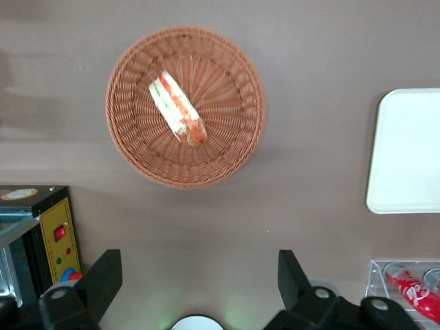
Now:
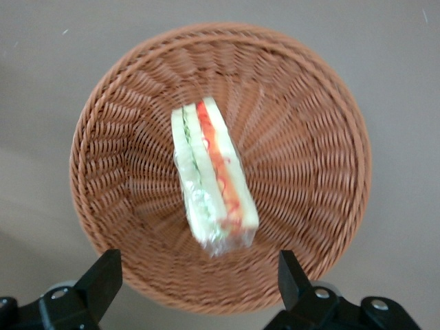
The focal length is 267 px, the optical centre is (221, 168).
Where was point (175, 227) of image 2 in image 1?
[176, 149]
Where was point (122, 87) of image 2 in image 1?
[119, 83]
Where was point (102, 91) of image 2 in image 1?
[111, 88]
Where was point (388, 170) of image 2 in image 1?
[280, 73]
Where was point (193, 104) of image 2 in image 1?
[158, 78]
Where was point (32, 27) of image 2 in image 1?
[63, 71]
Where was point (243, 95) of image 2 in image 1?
[182, 62]
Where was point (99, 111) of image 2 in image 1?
[113, 99]
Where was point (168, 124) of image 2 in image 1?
[149, 93]
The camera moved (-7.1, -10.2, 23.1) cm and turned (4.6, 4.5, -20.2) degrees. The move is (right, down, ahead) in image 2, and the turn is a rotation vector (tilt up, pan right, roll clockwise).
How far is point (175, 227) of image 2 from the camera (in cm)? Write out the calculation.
Match in image 1: (176, 149)
Lens distortion: small
Corrected for the turn = (176, 149) rotated by (-4.6, -4.5, 20.2) degrees = (161, 152)
Disparity in y = 152 - 227 = -75 px
Pixels from centre = 152 - 168 = -16 px
Depth = (focal length × move down - pixels from centre × move ahead) / disparity = (267 × (-10.2) - (-16) × 23.1) / (-75) = (-2723.4 - (-369.6)) / (-75) = -2353.8 / (-75) = 31.4 cm
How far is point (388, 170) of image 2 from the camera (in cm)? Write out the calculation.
Match in image 1: (280, 73)
Lens distortion: small
Corrected for the turn = (280, 73) rotated by (-4.6, -4.5, 20.2) degrees = (282, 119)
Disparity in x = 282 - 388 = -106 px
Pixels from centre = 282 - 221 = 61 px
Depth = (focal length × move right - pixels from centre × move ahead) / disparity = (267 × (-7.1) - 61 × 23.1) / (-106) = (-1895.7 - 1409.1) / (-106) = -3304.8 / (-106) = 31.2 cm
